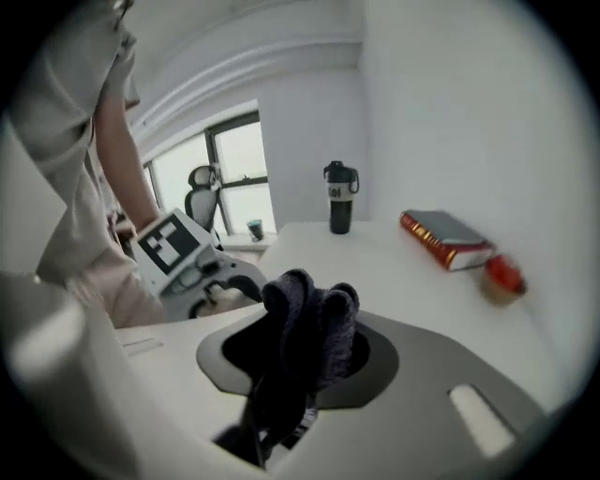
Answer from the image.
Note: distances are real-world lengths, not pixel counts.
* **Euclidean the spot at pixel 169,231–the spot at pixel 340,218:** 40.6 centimetres
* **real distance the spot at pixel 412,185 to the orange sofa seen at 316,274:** Not in the image
